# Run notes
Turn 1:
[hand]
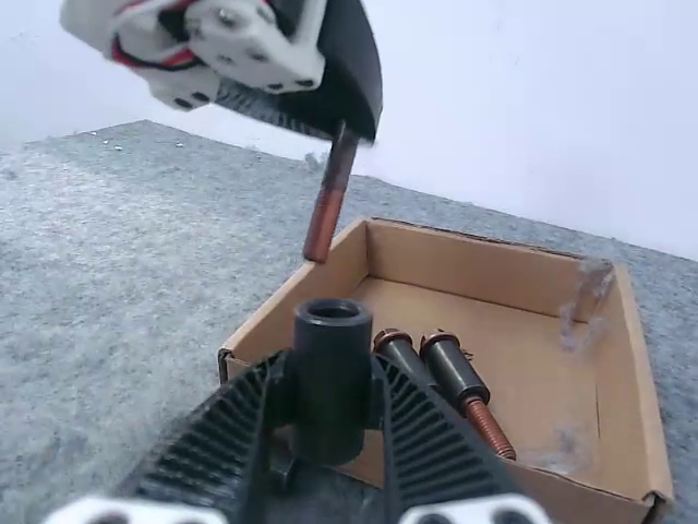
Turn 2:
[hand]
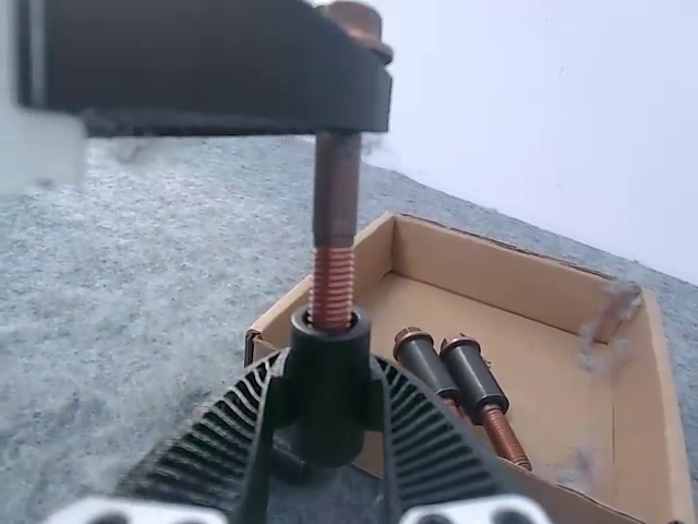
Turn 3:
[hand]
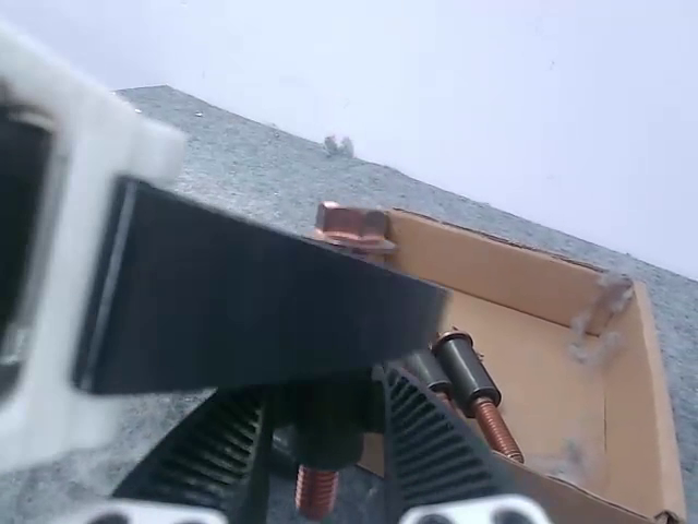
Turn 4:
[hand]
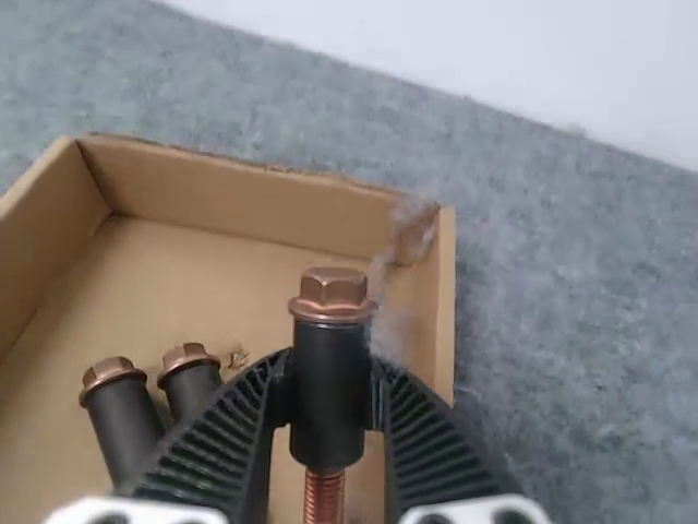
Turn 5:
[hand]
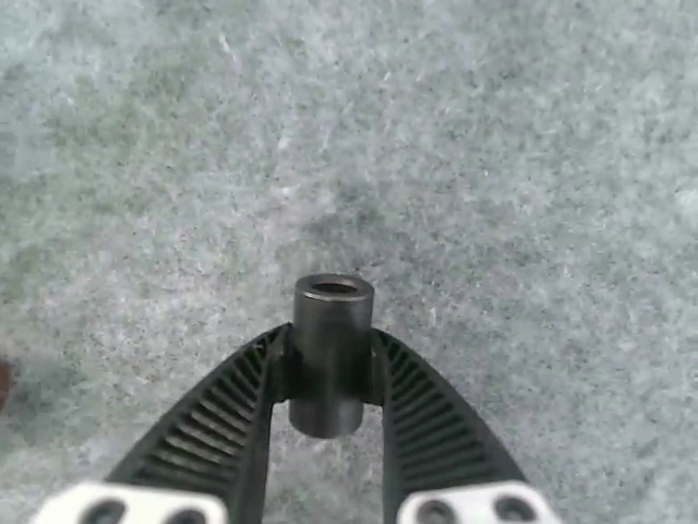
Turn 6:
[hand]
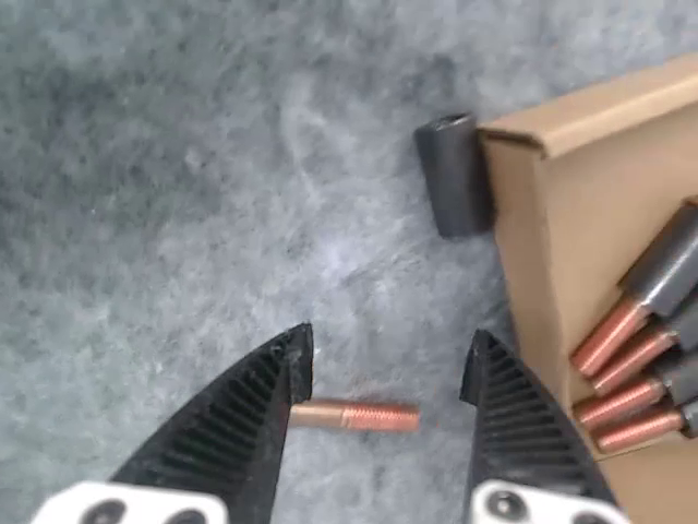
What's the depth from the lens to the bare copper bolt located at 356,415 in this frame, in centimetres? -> 17.6 centimetres
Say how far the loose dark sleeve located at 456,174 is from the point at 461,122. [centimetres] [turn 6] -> 1.5 centimetres
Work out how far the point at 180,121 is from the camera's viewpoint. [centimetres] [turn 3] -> 58.3 centimetres
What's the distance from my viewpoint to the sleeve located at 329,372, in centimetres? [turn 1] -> 11.4 centimetres
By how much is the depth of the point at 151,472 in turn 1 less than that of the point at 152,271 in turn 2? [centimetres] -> 19.4 centimetres
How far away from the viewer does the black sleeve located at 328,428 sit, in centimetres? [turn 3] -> 11.4 centimetres
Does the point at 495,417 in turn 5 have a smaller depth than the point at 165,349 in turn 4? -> yes
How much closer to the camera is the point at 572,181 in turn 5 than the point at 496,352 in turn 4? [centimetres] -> 7.9 centimetres
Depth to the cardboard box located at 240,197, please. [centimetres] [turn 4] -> 22.1 centimetres
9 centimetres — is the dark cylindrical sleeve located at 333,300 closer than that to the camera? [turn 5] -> no
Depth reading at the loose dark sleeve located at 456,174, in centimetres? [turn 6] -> 14.8 centimetres
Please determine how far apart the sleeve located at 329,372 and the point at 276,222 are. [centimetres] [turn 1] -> 32.6 centimetres
